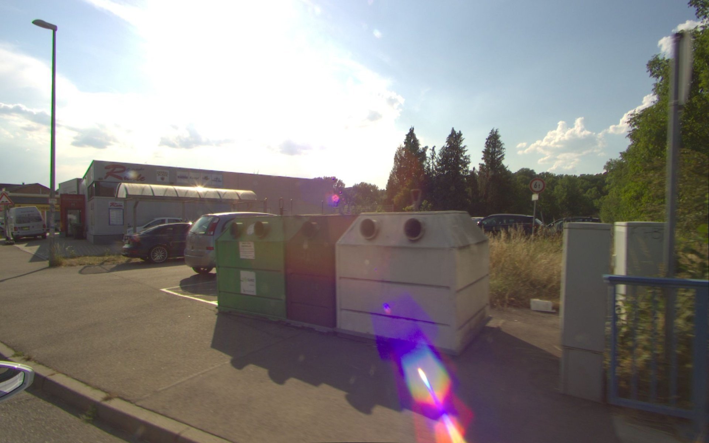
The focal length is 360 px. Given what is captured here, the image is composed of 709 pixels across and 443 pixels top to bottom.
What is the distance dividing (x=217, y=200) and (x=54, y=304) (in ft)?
34.9

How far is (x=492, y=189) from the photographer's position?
4069 centimetres

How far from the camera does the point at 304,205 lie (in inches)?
1179

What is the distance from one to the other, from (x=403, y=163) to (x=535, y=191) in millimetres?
29940

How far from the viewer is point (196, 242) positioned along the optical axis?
29.3 feet

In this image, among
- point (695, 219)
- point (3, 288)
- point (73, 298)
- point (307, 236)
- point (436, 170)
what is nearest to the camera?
point (307, 236)

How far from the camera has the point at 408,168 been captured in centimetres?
4397

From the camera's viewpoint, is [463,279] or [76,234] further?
[76,234]

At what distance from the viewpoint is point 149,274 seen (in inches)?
395

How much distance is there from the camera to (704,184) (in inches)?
311

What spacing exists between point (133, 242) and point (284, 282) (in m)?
10.4

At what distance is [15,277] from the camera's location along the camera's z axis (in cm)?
1023

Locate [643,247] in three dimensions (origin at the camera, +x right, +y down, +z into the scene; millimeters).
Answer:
(3414, 225, 4290)

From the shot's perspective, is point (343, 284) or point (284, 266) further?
point (284, 266)

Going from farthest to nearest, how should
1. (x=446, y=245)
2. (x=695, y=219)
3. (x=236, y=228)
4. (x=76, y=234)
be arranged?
(x=76, y=234) → (x=695, y=219) → (x=236, y=228) → (x=446, y=245)

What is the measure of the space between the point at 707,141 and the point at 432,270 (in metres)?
18.4

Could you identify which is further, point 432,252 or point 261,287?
point 261,287

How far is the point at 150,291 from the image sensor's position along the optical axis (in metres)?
7.48

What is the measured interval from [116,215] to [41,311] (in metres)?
18.4

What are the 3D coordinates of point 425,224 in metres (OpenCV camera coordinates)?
(0.76, -0.04, 3.90)

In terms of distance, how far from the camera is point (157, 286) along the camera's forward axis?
809cm

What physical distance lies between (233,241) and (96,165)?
20734 millimetres

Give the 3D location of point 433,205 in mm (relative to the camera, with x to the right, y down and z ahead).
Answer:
(8497, -2325, 39168)
